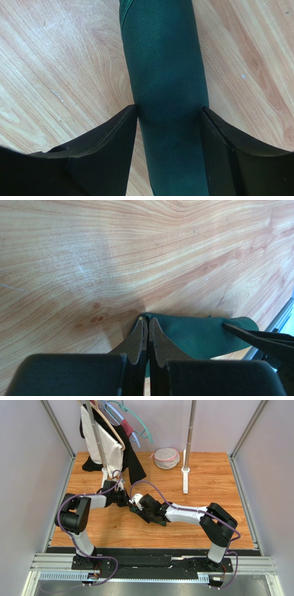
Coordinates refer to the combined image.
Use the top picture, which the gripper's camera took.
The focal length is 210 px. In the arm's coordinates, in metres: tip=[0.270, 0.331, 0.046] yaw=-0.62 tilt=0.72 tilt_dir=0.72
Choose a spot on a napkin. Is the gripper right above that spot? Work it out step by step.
Napkin: at (162, 58)
Going straight down, the gripper lands at: (167, 110)
Error right in the picture ≈ -0.002 m
Error up in the picture ≈ 0.038 m
Picture right, in the arm's axes = (cos(yaw), sin(yaw)) = (cos(-0.62), sin(-0.62)) = (0.814, -0.581)
Picture up, in the arm's axes = (-sin(yaw), cos(yaw)) = (0.581, 0.814)
Move = error right × picture right + error up × picture up = -0.002 × (0.814, -0.581) + 0.038 × (0.581, 0.814) = (0.020, 0.032) m
New position = tip + move = (0.270, 0.331) + (0.020, 0.032) = (0.290, 0.363) m
Distance to move = √(0.020² + 0.032²) = 0.038 m
Lined up (within 0.02 m)? 0.038 ≥ 0.02, so no
